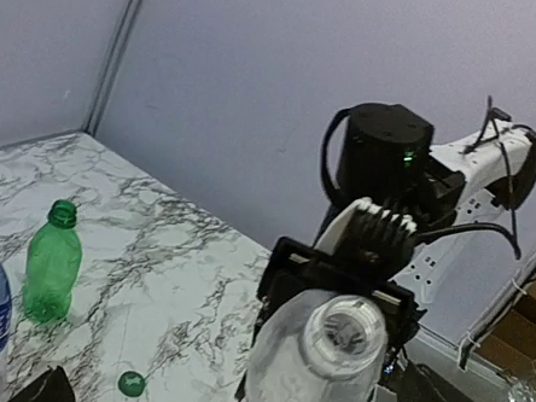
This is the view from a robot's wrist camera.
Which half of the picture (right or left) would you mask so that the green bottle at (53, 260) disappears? left
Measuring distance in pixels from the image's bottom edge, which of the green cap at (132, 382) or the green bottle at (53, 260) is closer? the green cap
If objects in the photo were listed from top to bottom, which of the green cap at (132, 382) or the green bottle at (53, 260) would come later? the green cap
